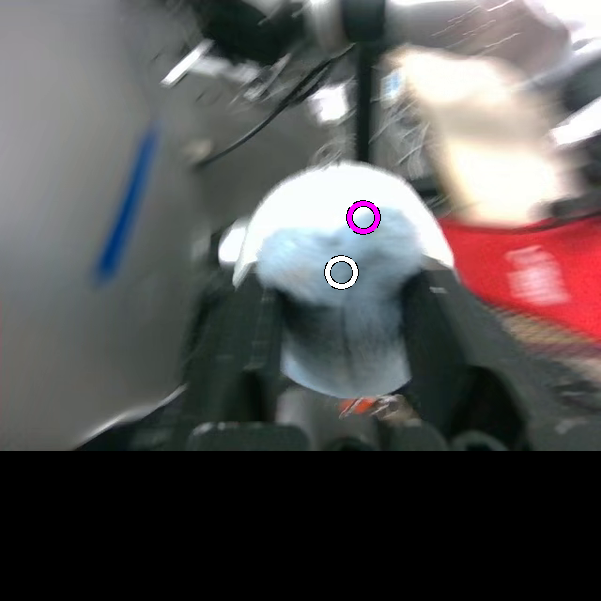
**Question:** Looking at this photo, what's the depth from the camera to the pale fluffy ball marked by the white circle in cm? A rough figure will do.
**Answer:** approximately 8 centimetres

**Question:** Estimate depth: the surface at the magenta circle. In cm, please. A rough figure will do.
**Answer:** approximately 8 centimetres

